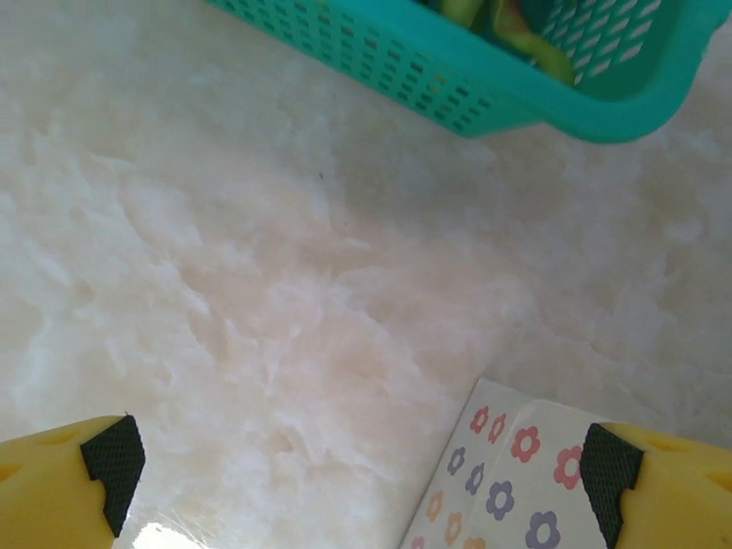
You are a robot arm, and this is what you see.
(1) how about the surface at (119,199), is it farther than 100 millimetres from the camera
Answer yes or no.
Solution: Yes.
(2) Estimate the camera's range to the surface at (667,430). (Unit: millimetres) Tell me briefly.
Solution: Maybe 254 millimetres.
(3) How much distance separates the camera from the surface at (295,183) in millimetres? Tell me briefly.
Solution: The camera is 236 millimetres from the surface at (295,183).
(4) Which is farther out, the surface at (122,486) or the surface at (253,301)? Tell me briefly.
Solution: the surface at (253,301)
(5) Check: the surface at (674,475) nearer than 40 millimetres to camera? Answer yes or no.
Solution: No.
(6) From where this photo was taken, how far away is the surface at (281,422) in millimetres? Tell me briefly.
Solution: Depth: 225 millimetres.
(7) So how far is the surface at (295,183) from the surface at (253,301) in millimetres? Tell me briefly.
Solution: Around 65 millimetres, point to point.
